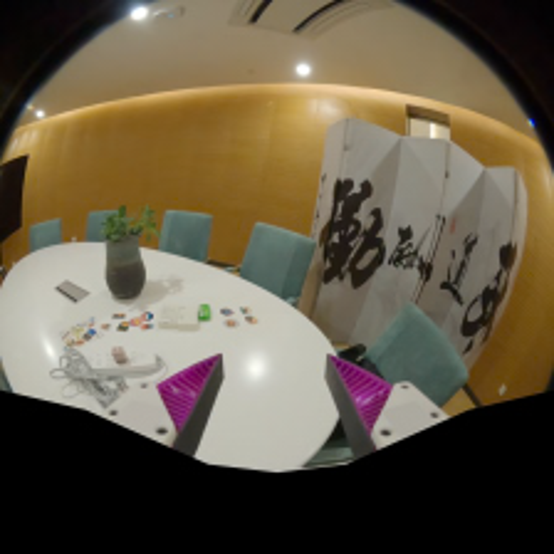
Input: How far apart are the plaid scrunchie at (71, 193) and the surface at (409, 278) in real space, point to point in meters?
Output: I don't see a plaid scrunchie.
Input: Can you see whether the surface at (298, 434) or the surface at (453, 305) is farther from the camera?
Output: the surface at (453, 305)
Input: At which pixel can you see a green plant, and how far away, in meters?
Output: (124, 260), 0.70 m
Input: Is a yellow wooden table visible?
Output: no
